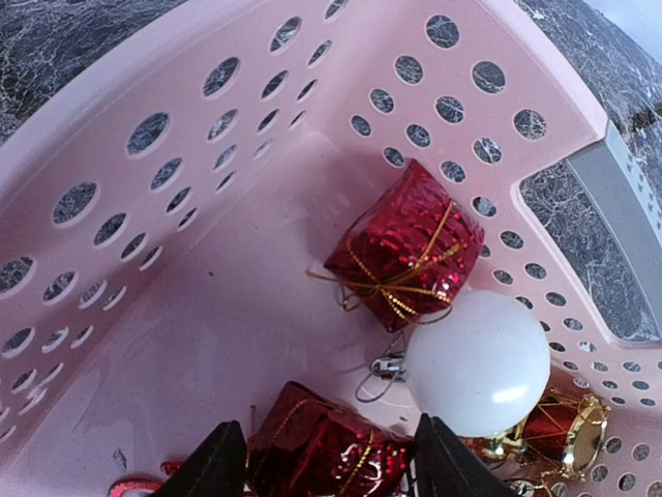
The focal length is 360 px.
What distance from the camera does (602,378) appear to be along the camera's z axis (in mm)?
113

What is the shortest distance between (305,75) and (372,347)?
0.090m

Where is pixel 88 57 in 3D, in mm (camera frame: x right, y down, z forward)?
(-97, -80, 111)

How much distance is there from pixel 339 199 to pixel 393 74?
52mm

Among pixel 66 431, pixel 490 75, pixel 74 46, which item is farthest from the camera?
pixel 74 46

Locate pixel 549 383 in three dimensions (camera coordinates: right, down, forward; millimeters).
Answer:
(106, 62, 134)

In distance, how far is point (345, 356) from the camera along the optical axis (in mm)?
118

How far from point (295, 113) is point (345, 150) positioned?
32 mm

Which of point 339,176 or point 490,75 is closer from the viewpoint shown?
point 490,75

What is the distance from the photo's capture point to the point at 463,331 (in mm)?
94

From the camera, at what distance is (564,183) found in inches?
2.97

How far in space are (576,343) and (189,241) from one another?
5.89 inches

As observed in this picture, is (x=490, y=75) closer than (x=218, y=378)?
Yes

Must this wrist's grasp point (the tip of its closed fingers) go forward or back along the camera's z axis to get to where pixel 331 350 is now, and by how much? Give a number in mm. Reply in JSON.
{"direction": "forward", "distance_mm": 24}

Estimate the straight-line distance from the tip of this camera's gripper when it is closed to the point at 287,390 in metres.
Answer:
0.022

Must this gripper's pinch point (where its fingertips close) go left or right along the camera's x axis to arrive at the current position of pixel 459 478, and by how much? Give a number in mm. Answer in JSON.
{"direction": "right", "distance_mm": 26}

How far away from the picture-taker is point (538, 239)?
9.5 cm

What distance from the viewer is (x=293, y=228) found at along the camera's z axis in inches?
4.76

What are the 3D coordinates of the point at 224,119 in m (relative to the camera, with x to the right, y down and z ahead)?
(-0.019, -0.026, 0.065)

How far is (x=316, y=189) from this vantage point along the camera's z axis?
126 mm

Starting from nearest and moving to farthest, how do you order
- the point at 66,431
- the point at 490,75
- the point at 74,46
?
the point at 490,75 → the point at 66,431 → the point at 74,46

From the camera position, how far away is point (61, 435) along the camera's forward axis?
0.087m

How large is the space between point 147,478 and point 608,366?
17.8cm

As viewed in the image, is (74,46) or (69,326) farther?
(74,46)

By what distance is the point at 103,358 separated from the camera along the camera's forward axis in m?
0.097

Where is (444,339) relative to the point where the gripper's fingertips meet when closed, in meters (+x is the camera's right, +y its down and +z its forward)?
(0.032, -0.029, 0.003)

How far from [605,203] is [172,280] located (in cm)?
12.7
